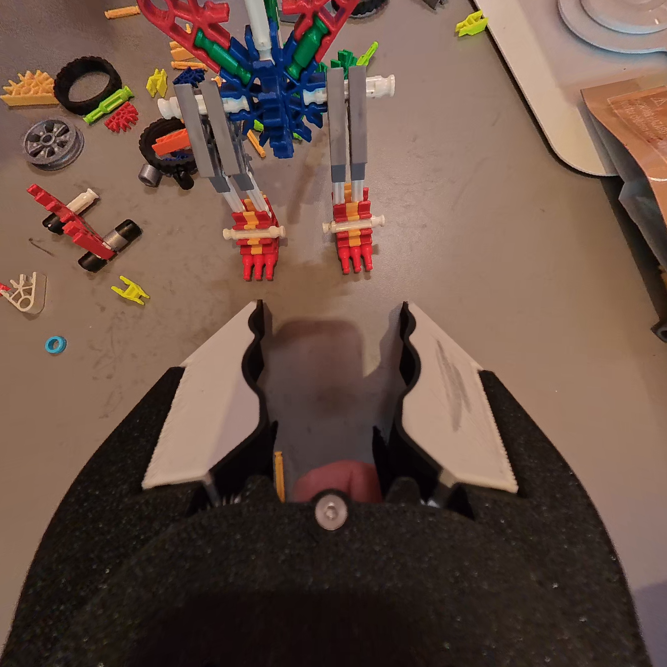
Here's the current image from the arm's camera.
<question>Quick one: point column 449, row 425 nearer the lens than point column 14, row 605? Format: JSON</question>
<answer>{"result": true}</answer>
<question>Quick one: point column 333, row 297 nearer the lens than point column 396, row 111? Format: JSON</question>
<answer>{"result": true}</answer>
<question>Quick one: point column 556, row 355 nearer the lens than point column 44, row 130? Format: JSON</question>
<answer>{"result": true}</answer>
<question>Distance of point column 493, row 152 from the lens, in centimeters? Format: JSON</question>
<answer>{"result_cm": 17.1}</answer>
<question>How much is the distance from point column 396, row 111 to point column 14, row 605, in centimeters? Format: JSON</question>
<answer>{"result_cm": 33.6}</answer>
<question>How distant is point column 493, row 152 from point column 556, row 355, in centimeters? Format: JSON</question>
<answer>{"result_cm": 12.6}</answer>
